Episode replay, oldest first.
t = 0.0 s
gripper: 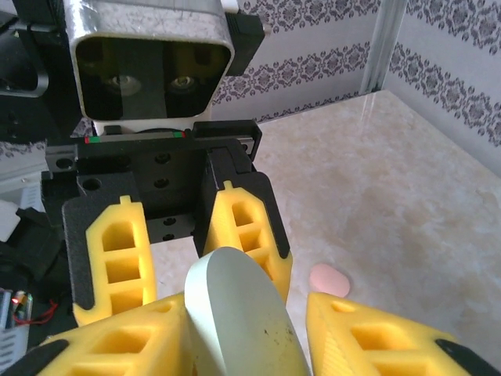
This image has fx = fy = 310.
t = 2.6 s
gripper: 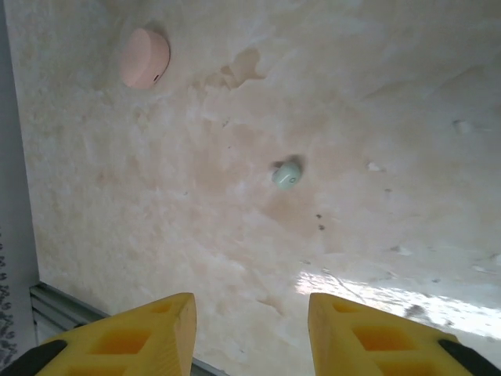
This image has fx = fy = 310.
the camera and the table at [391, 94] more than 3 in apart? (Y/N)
Y.

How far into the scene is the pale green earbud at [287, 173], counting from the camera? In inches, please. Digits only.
8.5

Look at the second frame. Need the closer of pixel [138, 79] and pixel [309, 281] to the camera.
pixel [309, 281]

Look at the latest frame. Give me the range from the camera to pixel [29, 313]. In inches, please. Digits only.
24.6

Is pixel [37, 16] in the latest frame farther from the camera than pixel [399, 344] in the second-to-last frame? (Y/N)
Y.

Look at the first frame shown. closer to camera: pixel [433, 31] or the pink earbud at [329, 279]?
pink earbud at [329, 279]

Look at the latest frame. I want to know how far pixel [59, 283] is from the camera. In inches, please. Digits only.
20.8

